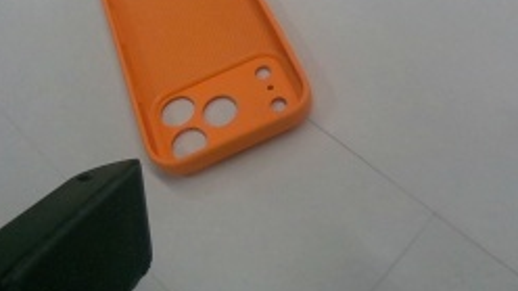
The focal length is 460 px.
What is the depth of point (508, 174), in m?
0.186
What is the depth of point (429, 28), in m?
0.221
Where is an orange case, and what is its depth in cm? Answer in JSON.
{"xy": [201, 45], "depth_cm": 22.7}
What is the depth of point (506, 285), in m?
0.168
